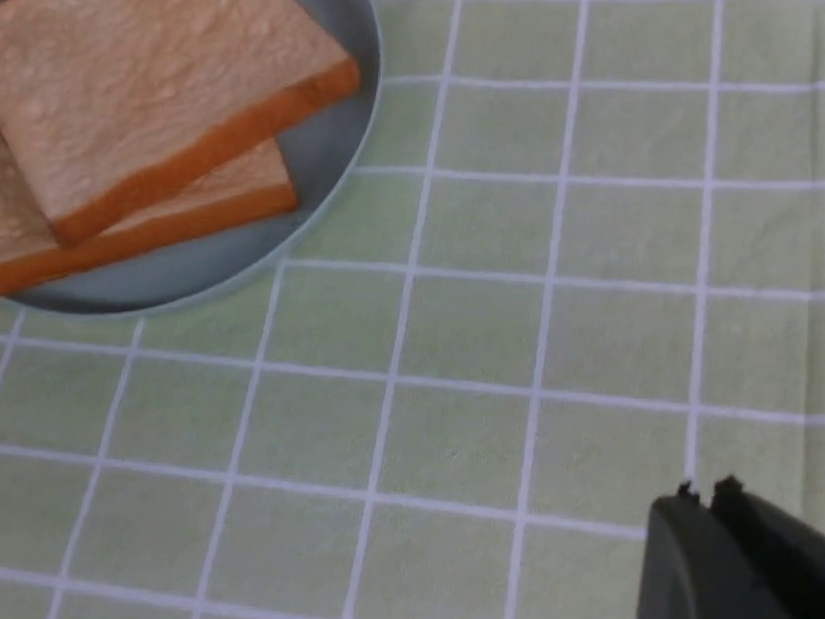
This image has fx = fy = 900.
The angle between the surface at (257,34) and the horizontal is 5°.
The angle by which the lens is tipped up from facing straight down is 26°.
